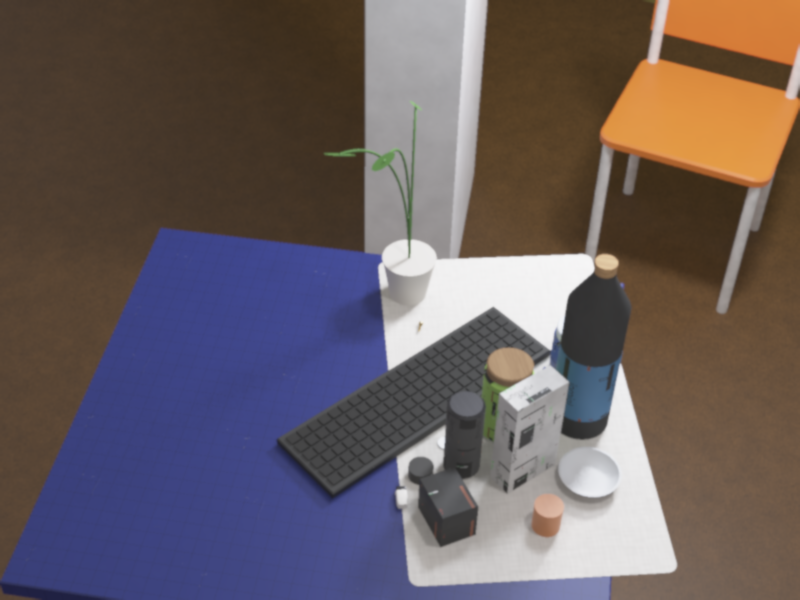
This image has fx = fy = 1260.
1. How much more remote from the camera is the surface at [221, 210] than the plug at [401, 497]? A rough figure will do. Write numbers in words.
Six feet.
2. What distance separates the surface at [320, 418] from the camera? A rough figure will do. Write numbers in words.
Six feet.
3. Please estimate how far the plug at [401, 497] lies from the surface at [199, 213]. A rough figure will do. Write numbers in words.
Seven feet.
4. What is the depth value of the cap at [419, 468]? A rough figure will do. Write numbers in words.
Six feet.
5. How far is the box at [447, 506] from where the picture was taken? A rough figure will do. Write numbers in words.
Six feet.
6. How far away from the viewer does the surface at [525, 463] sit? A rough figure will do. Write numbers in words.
Six feet.
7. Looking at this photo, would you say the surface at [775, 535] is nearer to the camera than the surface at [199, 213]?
Yes.
